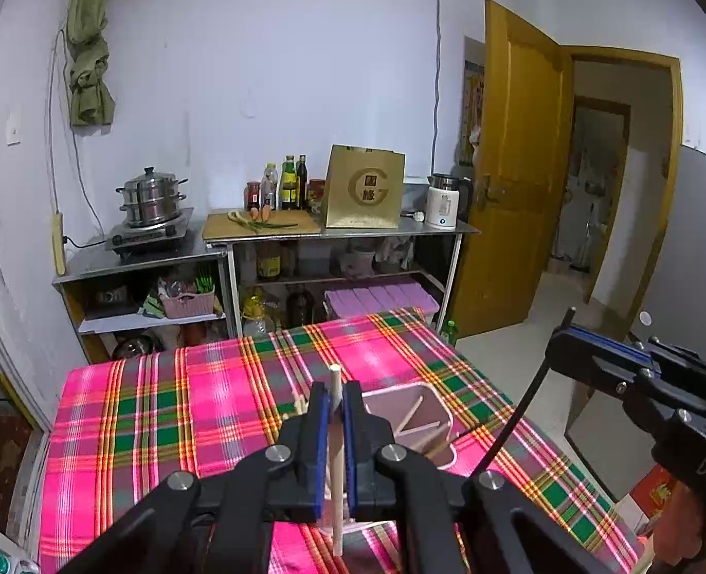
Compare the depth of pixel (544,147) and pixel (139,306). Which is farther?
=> Pixel (544,147).
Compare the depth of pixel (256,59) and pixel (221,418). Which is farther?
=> Pixel (256,59).
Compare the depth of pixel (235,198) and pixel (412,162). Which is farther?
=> Pixel (412,162).
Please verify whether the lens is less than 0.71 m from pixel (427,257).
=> No.
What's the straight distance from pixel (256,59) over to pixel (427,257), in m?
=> 1.37 m.
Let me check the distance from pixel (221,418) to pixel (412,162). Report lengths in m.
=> 1.60 m.
